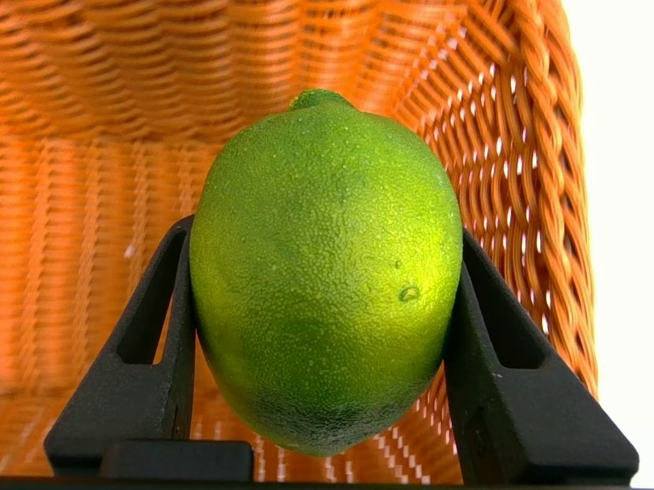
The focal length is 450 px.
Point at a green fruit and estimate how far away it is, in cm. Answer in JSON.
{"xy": [328, 235], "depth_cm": 8.6}
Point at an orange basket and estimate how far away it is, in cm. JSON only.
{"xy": [38, 114], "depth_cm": 19.5}
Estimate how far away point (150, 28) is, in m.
0.154
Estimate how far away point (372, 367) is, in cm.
9.1
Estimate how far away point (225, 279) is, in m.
0.094
